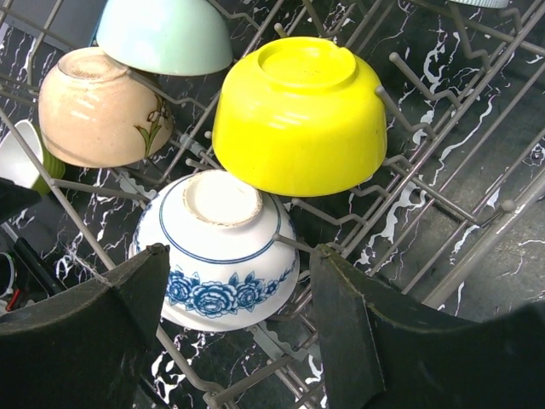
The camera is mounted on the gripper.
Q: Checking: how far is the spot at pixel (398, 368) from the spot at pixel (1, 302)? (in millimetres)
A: Straight line: 630 millimetres.
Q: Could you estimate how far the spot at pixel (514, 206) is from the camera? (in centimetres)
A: It's 13.7 centimetres away.
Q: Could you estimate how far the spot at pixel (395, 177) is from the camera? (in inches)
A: 12.1 inches, roughly.
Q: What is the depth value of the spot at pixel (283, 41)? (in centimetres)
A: Somewhere near 22.1 centimetres.
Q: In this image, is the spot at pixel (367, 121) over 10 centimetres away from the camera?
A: yep
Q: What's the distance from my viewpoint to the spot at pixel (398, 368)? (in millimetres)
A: Roughly 62 millimetres from the viewpoint.
